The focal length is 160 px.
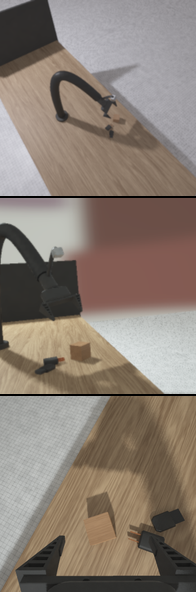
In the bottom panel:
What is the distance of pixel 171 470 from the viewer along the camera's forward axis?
0.299 m

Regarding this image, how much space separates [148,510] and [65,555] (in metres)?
0.172

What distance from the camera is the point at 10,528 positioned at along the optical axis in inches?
38.14

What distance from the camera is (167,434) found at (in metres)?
0.322

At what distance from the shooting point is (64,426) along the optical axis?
1.131 meters

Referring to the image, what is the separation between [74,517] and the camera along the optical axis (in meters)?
0.300

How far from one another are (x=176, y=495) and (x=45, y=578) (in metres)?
0.259

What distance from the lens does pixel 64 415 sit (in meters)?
1.158

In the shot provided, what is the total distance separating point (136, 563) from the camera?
262 mm

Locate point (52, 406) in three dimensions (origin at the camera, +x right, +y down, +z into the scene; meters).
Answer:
(-0.346, -0.667, 1.200)

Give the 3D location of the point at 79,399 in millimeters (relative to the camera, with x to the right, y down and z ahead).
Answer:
(-142, -718, 1184)

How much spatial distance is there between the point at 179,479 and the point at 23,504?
95.3 centimetres

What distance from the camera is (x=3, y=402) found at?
1.283 m

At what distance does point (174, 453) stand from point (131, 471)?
93mm

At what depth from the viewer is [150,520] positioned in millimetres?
278

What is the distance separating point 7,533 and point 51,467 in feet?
1.593

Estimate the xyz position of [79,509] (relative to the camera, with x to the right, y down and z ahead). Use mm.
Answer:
(-35, 31, 303)
